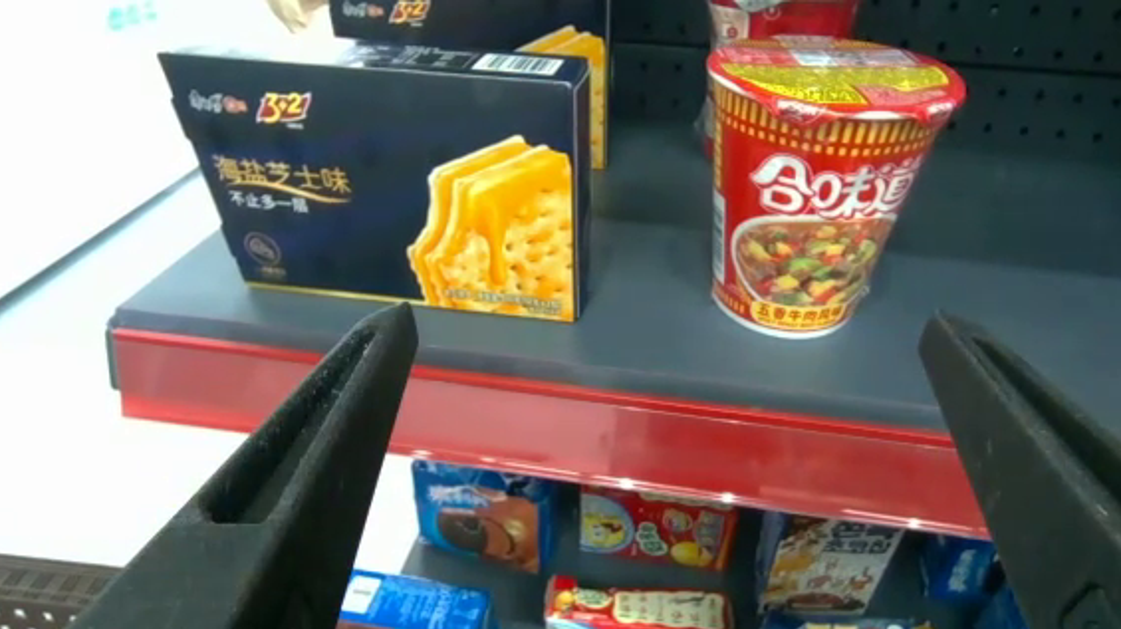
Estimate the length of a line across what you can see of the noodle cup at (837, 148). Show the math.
Real span: about 13.5 cm
Opposite edges: (835, 41), (842, 324)
Span in the image = sqrt((842 - 835)^2 + (324 - 41)^2) = 283 px
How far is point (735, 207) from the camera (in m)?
0.307
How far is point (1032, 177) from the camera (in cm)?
48.3
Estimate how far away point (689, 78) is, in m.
0.560
